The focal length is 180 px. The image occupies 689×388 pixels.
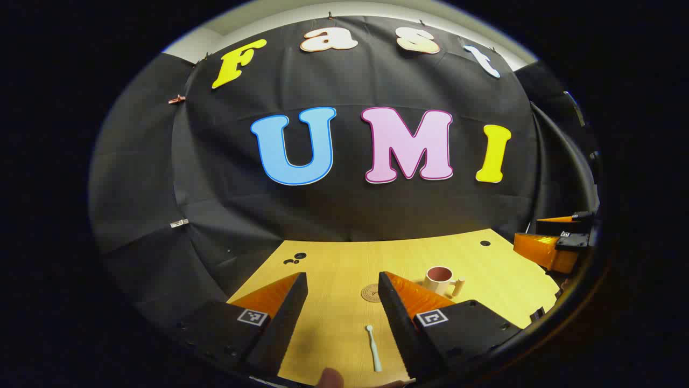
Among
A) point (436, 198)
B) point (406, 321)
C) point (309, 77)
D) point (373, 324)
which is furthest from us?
point (436, 198)

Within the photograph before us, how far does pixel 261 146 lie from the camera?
0.606 m

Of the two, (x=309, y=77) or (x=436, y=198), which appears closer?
(x=309, y=77)

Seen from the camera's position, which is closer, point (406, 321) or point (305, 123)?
point (406, 321)

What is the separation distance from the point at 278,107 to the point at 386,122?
0.414 metres

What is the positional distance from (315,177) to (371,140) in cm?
26.0

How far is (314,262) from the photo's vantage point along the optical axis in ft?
2.095

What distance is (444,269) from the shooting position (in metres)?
0.381

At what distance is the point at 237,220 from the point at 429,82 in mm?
1084

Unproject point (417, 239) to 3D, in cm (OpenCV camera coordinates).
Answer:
(35.4, 22.0, 74.0)

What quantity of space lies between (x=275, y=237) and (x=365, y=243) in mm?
432

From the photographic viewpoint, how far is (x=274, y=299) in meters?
0.093

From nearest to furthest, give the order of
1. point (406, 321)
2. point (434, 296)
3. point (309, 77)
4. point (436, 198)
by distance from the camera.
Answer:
point (406, 321) < point (434, 296) < point (309, 77) < point (436, 198)

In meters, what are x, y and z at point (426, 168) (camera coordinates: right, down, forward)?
(0.316, -0.126, 0.588)

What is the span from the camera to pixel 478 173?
563mm

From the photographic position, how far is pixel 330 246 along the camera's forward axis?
2.485 ft

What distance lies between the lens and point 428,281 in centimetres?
35.8

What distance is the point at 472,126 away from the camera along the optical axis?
499 millimetres

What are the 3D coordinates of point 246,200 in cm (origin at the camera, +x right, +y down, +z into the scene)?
(-43.8, 1.2, 70.0)

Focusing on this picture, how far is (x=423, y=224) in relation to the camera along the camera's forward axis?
27.43 inches

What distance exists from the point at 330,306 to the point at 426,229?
54.6 cm

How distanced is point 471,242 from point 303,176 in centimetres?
82.4
